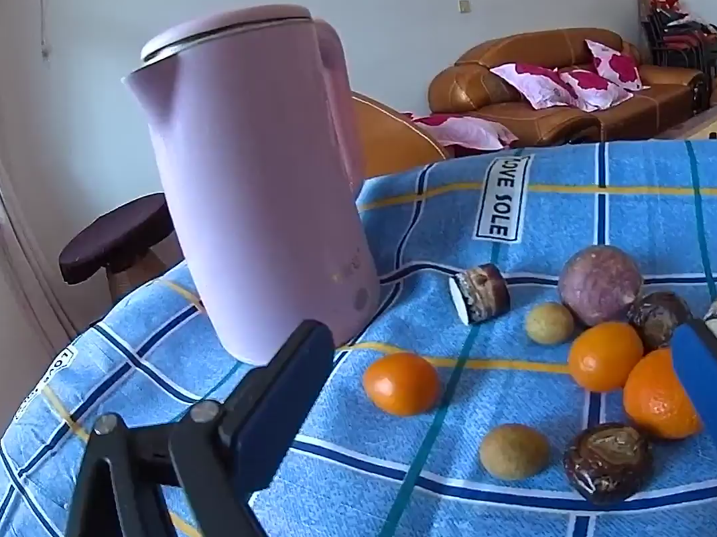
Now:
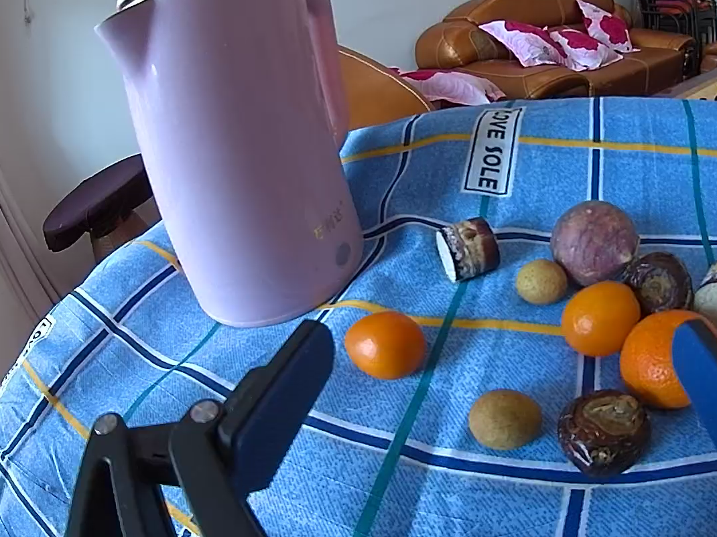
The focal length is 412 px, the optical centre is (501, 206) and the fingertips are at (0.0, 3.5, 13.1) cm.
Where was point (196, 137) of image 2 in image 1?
[220, 187]
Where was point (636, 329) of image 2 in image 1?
[638, 365]
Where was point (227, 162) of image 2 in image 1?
[251, 211]
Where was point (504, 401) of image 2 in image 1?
[513, 435]
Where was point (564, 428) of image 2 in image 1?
[569, 458]
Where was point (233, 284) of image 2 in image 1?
[256, 324]
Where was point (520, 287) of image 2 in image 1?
[530, 329]
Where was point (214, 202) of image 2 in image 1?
[239, 248]
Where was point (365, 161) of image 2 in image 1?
[381, 209]
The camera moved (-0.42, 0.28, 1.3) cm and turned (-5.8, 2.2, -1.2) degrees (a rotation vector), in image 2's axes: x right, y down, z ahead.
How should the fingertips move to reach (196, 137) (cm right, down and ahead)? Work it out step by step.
Match in image 1: (220, 187)
Lens distortion: too large to triangulate
Estimated depth ≈ 16.2 cm
Right of the camera ≈ -15.3 cm
Down from the camera ≈ -3.4 cm
From the fingertips = (right, down, depth) - fingertips = (-15.3, -3.4, 16.2) - (0.0, 3.5, 13.1) = (-15.3, -6.9, 3.1) cm
Is that point where the fingertips would close? no
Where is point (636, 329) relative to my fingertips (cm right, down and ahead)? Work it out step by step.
Match in image 1: (638, 365)
Lens distortion: too large to triangulate
Estimated depth ≈ 16.6 cm
Right of the camera ≈ 5.9 cm
Down from the camera ≈ 5.4 cm
From the fingertips = (right, down, depth) - fingertips = (5.9, 5.4, 16.6) - (0.0, 3.5, 13.1) = (5.9, 1.9, 3.5) cm
Is that point where the fingertips would close? no
